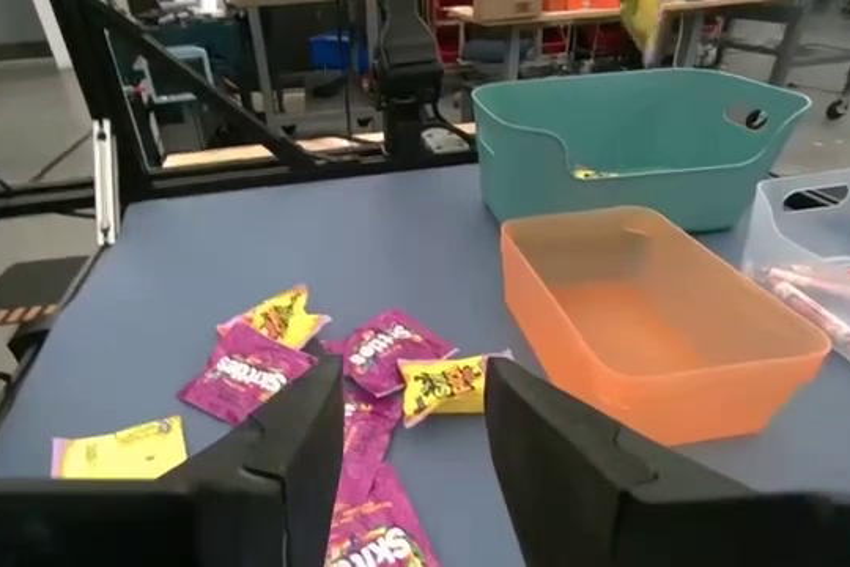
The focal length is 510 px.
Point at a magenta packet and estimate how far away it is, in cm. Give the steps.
Pixel: (254, 364)
Edges: (216, 416), (275, 340)
Apparent span = sqrt((275 - 216)^2 + (416 - 340)^2) = 96 px
Physical span: about 6.7 cm
Depth = focal length * physical span / apparent span = 510 * 6.7 / 96 = 35.6 cm
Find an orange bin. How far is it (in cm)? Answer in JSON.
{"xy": [663, 339], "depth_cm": 37.2}
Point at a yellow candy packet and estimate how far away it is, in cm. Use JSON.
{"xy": [279, 317], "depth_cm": 39.7}
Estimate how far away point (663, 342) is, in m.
0.37
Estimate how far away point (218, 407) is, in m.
0.34
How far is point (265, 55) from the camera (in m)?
2.51
